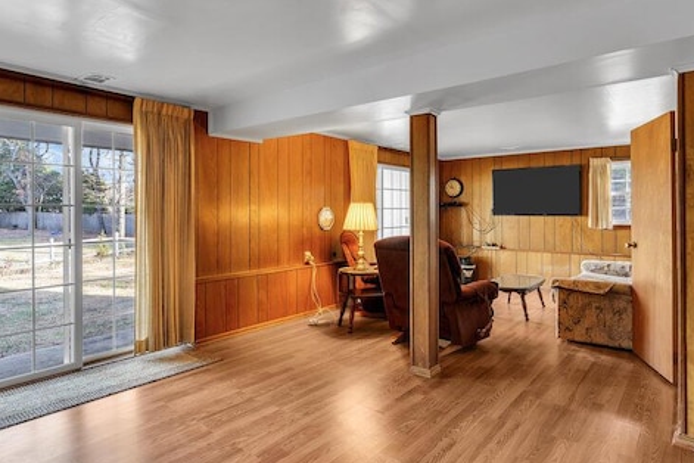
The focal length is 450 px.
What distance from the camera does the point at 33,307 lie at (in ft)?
11.0

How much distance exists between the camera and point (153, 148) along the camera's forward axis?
12.6ft

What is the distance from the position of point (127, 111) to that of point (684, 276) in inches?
164

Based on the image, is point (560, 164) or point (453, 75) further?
point (560, 164)

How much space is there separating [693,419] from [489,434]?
3.51 ft

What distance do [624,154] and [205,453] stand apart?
6.67 m

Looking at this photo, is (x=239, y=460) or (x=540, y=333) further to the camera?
(x=540, y=333)

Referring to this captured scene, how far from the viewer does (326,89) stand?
3364mm

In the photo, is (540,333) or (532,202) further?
(532,202)

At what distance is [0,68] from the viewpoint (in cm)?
296

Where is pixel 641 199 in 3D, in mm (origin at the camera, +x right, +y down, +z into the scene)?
(2461, -276, 3822)

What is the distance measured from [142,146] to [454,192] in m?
5.66

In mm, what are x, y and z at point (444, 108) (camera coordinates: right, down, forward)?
(726, -929, 3325)

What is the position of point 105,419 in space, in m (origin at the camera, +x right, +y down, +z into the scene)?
(-1.50, 1.16, 2.79)

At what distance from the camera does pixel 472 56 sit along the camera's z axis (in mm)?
2628

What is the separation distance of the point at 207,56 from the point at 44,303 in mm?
2302

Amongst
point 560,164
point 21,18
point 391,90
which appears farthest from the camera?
point 560,164

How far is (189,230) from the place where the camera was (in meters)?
4.12

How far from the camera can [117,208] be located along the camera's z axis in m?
3.84

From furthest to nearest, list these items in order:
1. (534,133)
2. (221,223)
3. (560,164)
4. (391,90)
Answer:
(560,164)
(534,133)
(221,223)
(391,90)

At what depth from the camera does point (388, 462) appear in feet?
7.73

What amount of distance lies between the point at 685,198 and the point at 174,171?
3745 mm

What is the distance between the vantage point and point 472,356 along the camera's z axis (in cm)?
403
